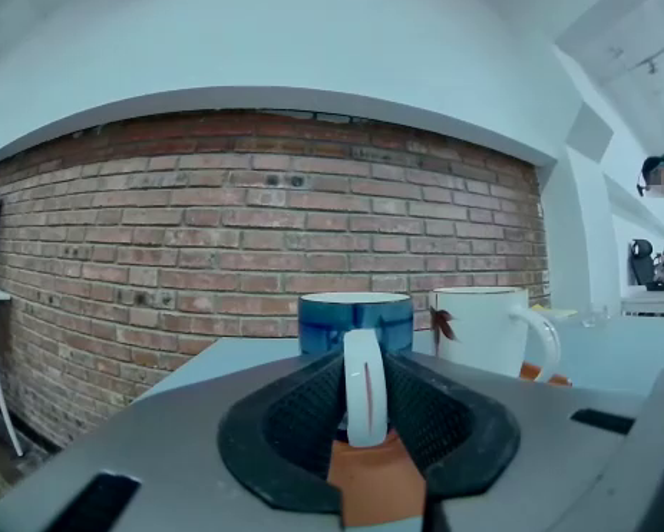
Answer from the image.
How far off is the white cup at (484, 329) from whoever took this picture? Answer: Around 115 millimeters.
Estimate depth: the blue cup at (354, 310). Answer: Around 112 millimeters.
Order the spot at pixel (539, 225) and the spot at pixel (309, 235) by distance to the camera: which is closest? Answer: The spot at pixel (309, 235).
From where this photo was taken, how far away is the spot at pixel (184, 309)? Answer: Around 539 millimeters.
Distance of the spot at pixel (359, 327) from the lens? Answer: Around 111 millimeters.
